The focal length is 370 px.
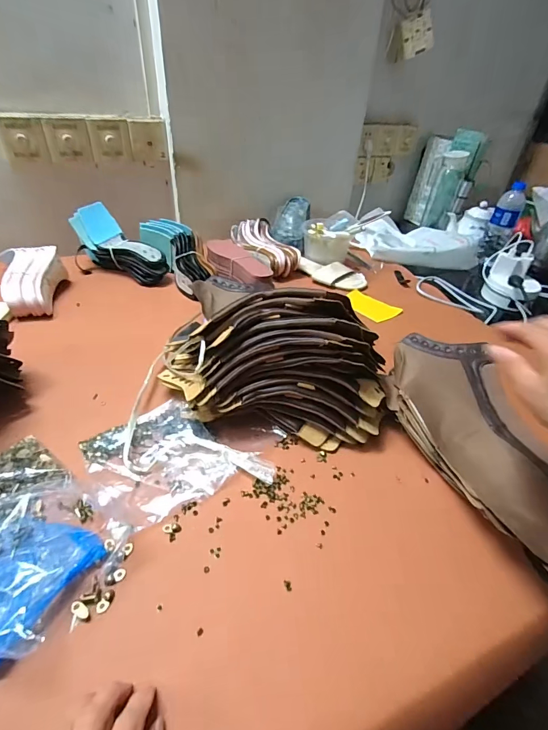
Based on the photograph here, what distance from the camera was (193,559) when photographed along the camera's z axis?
0.36 metres

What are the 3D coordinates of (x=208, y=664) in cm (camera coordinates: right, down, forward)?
(-5.4, 24.6, 30.3)

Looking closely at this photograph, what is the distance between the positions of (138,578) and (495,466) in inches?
15.75

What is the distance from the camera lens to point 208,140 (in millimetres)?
961

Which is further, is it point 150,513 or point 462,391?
point 462,391

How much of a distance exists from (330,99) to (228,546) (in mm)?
1169

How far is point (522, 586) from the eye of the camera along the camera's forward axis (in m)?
0.37

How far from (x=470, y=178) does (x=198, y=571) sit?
133.9cm

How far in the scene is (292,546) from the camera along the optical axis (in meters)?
0.38

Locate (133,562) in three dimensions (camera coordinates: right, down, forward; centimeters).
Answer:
(-13.6, 19.1, 35.8)

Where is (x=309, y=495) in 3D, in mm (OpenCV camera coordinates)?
(42, 153, 430)

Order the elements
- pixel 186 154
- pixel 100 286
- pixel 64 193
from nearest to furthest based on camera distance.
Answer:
pixel 100 286 → pixel 64 193 → pixel 186 154

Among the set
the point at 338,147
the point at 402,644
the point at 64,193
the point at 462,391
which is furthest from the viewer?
the point at 338,147

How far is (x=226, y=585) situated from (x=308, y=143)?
3.887 feet

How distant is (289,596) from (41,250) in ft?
2.52

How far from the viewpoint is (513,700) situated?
686 millimetres

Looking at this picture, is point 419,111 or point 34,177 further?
point 419,111

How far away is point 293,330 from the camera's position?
447 mm

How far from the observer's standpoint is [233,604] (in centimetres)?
33.6

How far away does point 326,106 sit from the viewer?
1050 mm

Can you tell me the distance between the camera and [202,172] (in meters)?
1.00

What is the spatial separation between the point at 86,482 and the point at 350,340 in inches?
13.77

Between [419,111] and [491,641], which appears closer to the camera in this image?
[491,641]
